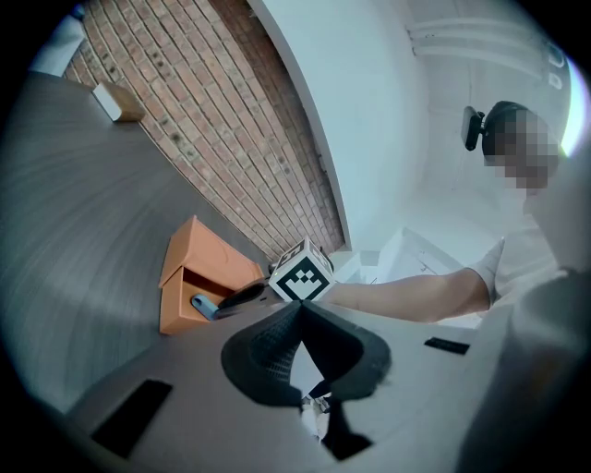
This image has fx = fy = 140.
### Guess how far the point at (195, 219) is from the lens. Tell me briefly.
9.8 inches, roughly.

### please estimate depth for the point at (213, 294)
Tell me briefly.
About 9.7 inches from the camera.

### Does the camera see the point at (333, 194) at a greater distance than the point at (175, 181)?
Yes.

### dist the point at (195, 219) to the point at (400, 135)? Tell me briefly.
approx 58.5 inches

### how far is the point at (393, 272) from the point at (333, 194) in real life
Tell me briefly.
Looks like 158.9 inches.

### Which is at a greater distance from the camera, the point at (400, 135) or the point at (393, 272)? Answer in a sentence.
The point at (393, 272) is farther.

